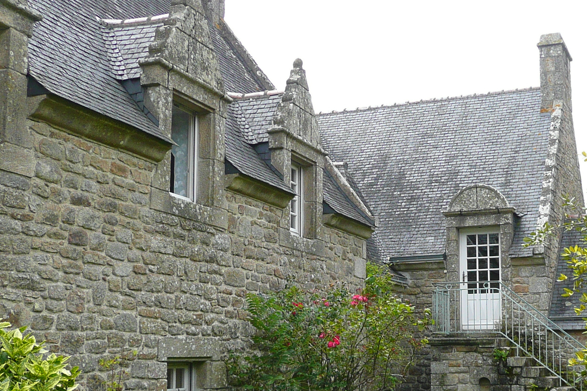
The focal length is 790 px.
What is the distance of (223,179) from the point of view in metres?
9.90

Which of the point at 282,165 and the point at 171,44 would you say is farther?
the point at 282,165

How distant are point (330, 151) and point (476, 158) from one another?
13.6 ft

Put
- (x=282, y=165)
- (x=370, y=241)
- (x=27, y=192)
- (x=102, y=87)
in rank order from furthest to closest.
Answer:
(x=370, y=241) → (x=282, y=165) → (x=102, y=87) → (x=27, y=192)

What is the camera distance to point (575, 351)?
13.5m

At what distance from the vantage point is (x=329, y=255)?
12.5 metres

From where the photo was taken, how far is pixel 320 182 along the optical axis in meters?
12.2

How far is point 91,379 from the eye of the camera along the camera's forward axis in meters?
7.67

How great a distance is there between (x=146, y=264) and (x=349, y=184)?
624cm

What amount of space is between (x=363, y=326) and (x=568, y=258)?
2.99m

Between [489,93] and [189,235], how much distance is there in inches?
511

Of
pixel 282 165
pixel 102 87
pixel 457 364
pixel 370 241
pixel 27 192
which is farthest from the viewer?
pixel 370 241

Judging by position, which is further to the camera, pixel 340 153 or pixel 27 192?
pixel 340 153

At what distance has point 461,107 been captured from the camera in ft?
66.8

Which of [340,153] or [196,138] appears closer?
[196,138]

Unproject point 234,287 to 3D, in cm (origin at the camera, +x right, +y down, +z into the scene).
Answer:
(-73, 115, 1001)

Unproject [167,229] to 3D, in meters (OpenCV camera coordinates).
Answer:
(-1.36, 0.38, 8.90)

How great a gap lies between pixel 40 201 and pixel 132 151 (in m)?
1.38

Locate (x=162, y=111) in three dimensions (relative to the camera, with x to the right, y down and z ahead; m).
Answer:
(-1.41, -0.91, 9.01)

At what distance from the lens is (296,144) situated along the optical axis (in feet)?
38.5

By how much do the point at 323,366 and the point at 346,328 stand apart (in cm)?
75

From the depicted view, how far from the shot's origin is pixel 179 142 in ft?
32.3

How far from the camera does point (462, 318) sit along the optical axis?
16640 mm
